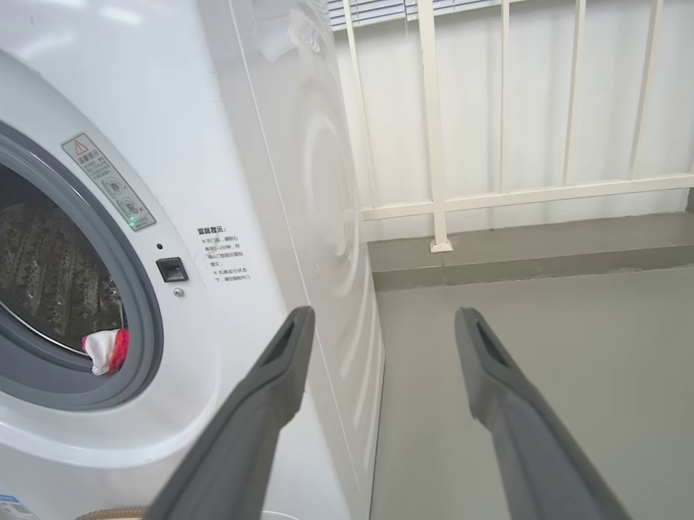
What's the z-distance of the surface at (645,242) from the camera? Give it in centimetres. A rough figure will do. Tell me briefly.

It's 102 centimeters away.

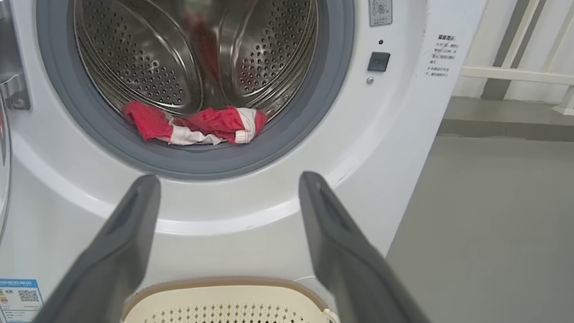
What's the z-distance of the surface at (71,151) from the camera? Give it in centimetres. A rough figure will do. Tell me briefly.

It's 40 centimeters away.

